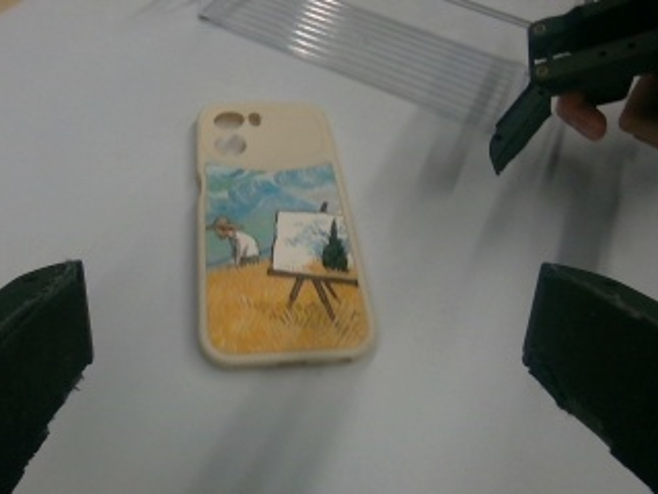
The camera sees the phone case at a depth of 202 mm.
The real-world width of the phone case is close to 80 mm.
